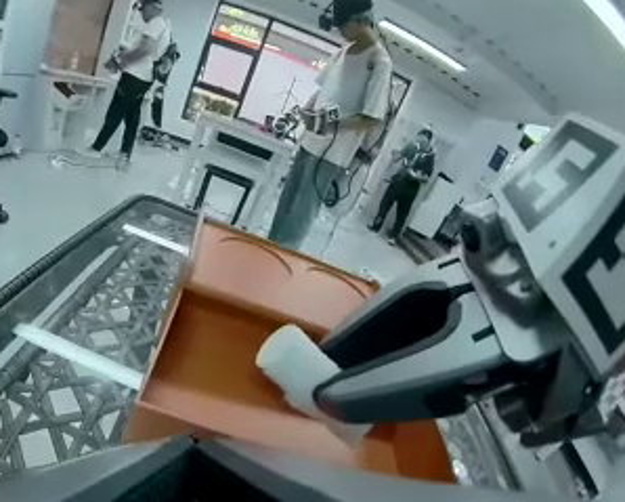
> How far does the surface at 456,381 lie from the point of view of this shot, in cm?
approximately 14.1 cm
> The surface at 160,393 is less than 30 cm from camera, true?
yes
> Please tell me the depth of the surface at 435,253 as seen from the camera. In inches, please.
approximately 227.0 in
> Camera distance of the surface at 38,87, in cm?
approximately 189.5 cm
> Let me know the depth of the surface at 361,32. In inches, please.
approximately 66.5 in
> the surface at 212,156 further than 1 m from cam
yes
